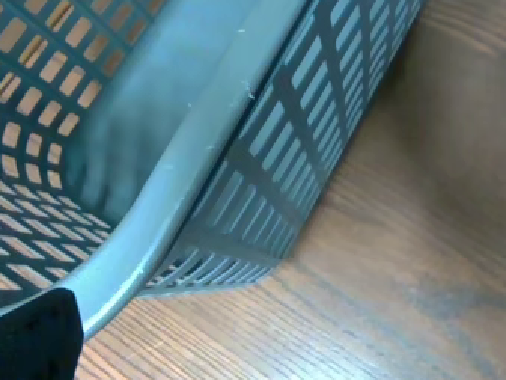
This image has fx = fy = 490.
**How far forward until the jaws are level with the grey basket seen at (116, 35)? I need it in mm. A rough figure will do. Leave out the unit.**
371

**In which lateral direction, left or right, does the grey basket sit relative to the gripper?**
left

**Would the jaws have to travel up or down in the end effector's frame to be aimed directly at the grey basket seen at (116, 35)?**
down

